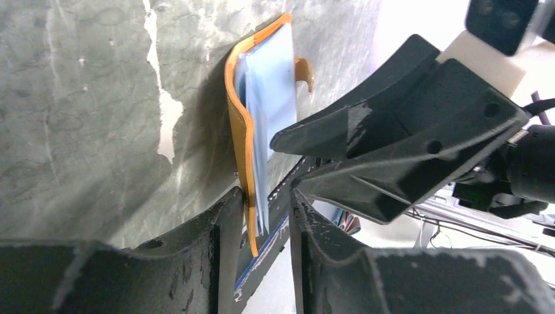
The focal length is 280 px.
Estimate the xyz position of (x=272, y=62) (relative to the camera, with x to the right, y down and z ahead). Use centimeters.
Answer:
(-0.3, -6.9, 20.2)

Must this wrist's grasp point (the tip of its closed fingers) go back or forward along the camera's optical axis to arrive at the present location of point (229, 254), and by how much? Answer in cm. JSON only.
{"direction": "back", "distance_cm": 3.9}

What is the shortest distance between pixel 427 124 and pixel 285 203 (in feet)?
0.685

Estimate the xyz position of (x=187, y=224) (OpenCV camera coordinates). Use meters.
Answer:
(-0.030, 0.022, 0.095)

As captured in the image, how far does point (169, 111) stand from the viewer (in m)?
0.140

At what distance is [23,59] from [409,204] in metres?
0.197

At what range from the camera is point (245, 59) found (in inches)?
6.86

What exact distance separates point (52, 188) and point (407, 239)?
46.95 inches

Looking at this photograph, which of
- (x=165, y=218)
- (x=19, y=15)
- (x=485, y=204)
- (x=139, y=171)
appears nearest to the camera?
(x=19, y=15)

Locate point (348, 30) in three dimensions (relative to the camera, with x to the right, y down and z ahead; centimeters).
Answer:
(10.2, -18.3, 40.0)

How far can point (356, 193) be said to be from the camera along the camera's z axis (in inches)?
7.00

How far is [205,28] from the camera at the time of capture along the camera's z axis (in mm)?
146

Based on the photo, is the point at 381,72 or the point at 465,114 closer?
the point at 465,114

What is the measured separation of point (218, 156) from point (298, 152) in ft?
0.179

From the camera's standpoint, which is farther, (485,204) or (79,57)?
(485,204)

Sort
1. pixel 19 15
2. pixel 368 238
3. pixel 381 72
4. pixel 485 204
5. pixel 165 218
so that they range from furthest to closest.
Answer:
pixel 368 238
pixel 485 204
pixel 381 72
pixel 165 218
pixel 19 15

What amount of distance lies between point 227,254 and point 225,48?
0.117 m

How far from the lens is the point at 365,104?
0.609 feet

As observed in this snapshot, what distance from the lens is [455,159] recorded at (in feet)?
0.529

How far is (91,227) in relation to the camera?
0.388 feet

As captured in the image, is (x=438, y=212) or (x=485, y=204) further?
(x=438, y=212)

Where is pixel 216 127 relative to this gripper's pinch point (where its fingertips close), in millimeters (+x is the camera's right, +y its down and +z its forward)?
(-32, -37, 30)

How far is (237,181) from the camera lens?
227mm

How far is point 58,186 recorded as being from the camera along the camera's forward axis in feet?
0.334

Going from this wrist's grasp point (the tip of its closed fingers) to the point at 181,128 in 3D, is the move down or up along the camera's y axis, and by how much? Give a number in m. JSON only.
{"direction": "up", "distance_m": 0.034}

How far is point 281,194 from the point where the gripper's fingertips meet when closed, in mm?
186

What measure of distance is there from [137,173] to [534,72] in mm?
220
